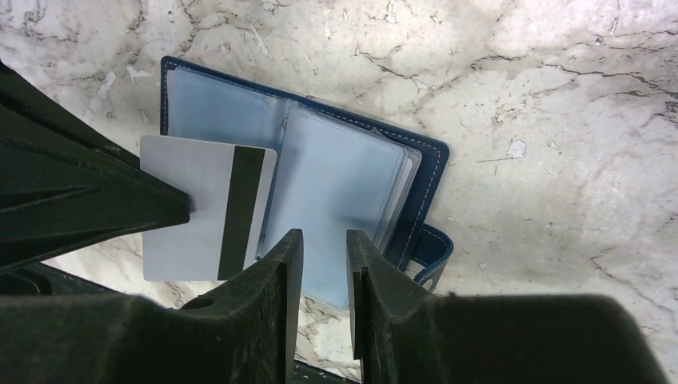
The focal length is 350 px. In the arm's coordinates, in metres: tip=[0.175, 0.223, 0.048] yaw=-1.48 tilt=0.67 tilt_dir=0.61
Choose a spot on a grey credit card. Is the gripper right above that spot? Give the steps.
Grey credit card: at (203, 250)
Where the gripper would land: (344, 218)
Gap right in the image ≈ -0.065 m
Gap up in the image ≈ -0.015 m
Image right, in the arm's axes = (cos(yaw), sin(yaw)) = (cos(-1.48), sin(-1.48)) = (0.091, -0.996)
Image up, in the arm's axes = (-sin(yaw), cos(yaw)) = (0.996, 0.091)
Move = gap right * image right + gap up * image up = -0.065 * (0.091, -0.996) + (-0.015) * (0.996, 0.091) = (-0.021, 0.063) m
Target = tip + move = (0.175, 0.223) + (-0.021, 0.063) = (0.154, 0.286) m
Distance to move = sqrt((-0.021)^2 + 0.063^2) = 0.066 m
Lined up (within 0.02 m)? 0.066 >= 0.02, so no
